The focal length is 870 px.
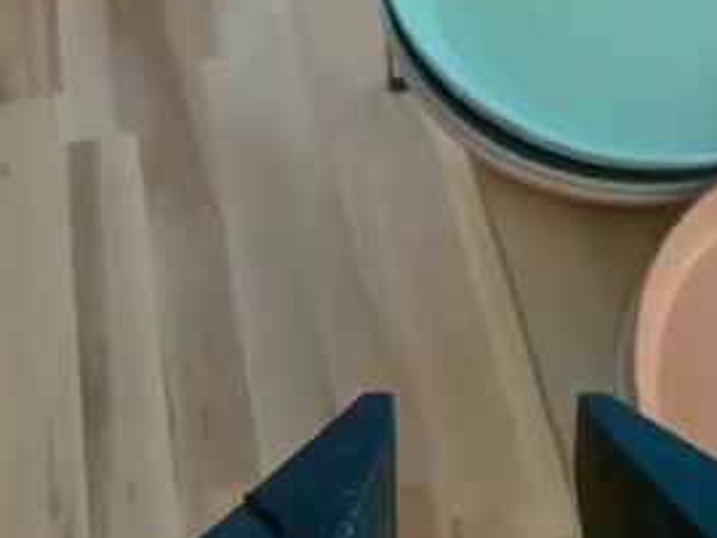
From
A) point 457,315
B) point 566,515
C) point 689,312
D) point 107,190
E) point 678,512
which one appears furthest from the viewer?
point 107,190

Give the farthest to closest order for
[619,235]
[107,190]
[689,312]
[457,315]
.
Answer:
[107,190] > [457,315] > [619,235] > [689,312]

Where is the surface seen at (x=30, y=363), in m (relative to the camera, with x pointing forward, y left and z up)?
(0.479, 0.176, -0.051)

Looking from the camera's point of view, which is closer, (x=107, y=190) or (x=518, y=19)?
(x=518, y=19)

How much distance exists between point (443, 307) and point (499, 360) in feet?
0.144

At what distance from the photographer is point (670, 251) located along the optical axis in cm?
28.8

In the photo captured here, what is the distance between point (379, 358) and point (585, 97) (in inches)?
7.82

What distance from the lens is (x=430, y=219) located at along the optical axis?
513 mm

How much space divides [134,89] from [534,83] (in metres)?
0.316

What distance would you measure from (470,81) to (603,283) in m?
0.093

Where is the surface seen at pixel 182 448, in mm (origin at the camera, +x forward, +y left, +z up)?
(454, 90, -93)

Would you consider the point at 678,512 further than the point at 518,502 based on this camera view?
No

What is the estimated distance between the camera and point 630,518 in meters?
0.084

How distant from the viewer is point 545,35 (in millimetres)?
347

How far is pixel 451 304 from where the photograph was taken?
1.597 feet

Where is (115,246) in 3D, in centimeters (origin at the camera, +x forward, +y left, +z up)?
(51.1, 13.9, 1.3)

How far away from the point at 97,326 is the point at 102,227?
2.49 inches

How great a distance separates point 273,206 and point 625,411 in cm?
43.4

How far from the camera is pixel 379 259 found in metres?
0.502

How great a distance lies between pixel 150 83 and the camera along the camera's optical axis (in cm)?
56.6

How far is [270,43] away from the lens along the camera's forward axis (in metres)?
0.579

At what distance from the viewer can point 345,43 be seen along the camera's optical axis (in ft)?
1.894

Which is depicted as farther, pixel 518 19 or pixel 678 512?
pixel 518 19
